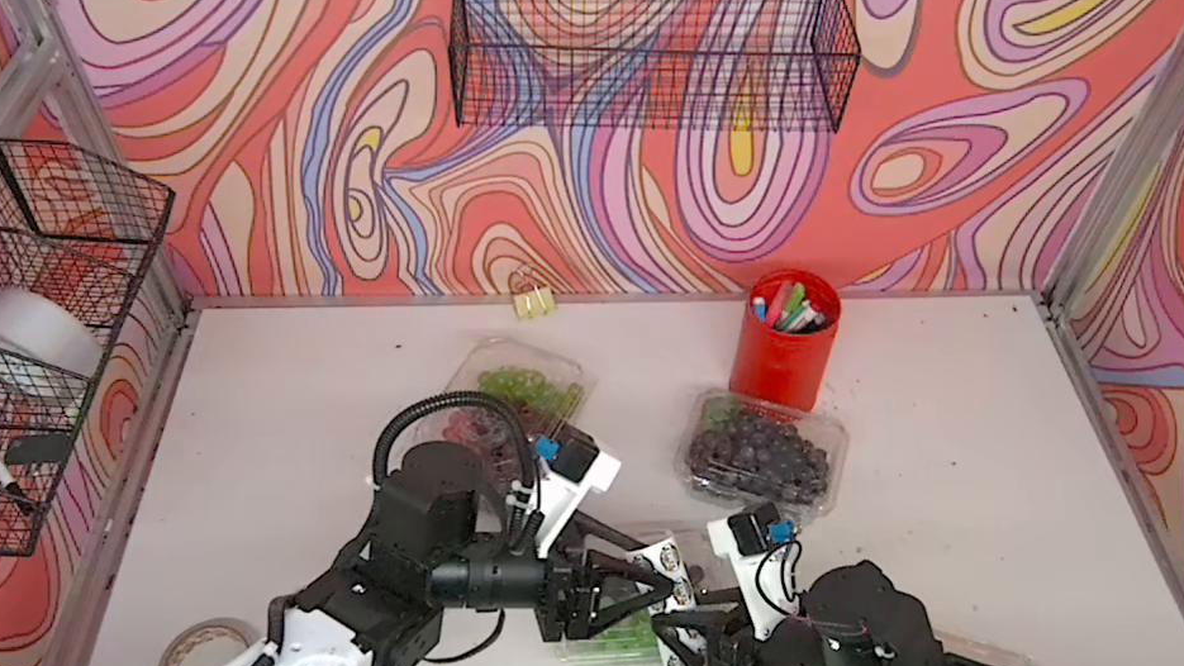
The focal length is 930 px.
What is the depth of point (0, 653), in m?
0.899
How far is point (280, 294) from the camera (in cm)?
125.8
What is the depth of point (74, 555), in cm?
103.1
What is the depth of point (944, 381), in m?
1.147
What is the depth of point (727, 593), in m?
0.736
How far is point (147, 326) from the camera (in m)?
1.213
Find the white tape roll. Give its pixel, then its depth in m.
(32, 326), 0.750 m
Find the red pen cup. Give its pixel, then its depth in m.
(788, 319), 1.069 m
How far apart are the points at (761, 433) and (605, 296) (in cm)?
34.7
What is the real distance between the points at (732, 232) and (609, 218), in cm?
15.9
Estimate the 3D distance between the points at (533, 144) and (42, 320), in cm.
56.6
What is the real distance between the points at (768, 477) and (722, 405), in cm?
10.3
